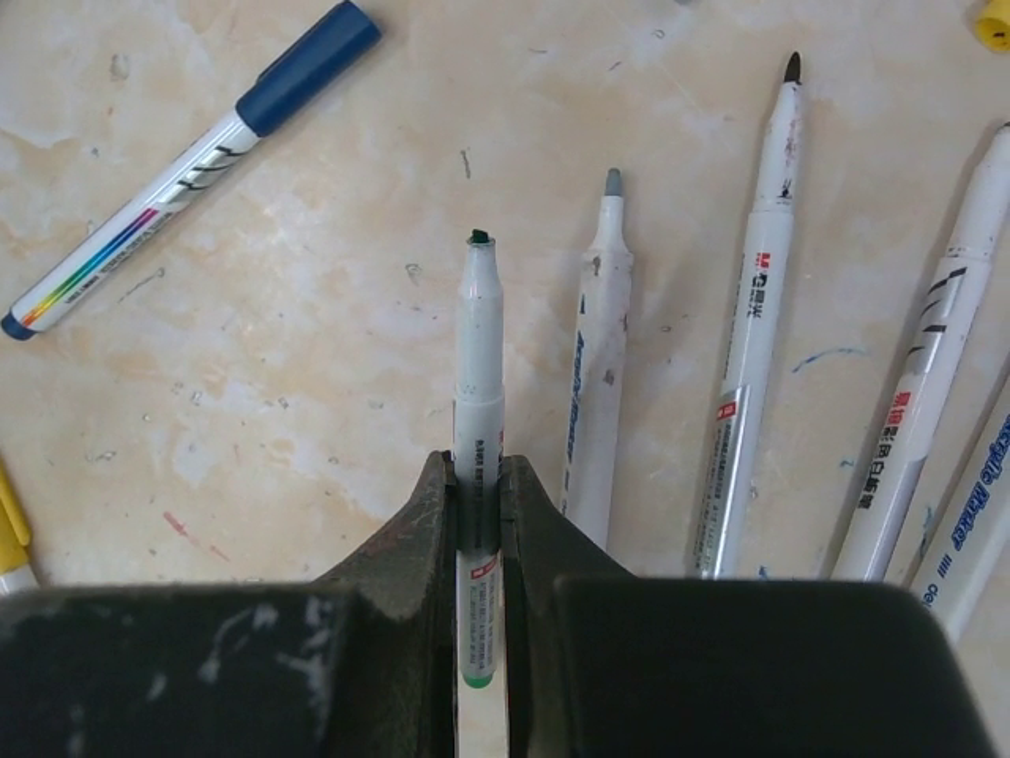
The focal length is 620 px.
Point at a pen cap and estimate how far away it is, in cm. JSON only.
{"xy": [344, 32], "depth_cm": 15.1}
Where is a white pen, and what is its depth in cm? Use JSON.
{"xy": [955, 292], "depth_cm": 13.7}
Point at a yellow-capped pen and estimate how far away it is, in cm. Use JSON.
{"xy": [16, 536], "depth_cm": 19.8}
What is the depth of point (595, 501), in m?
0.16
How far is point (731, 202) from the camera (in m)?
0.15
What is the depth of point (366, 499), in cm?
17.9
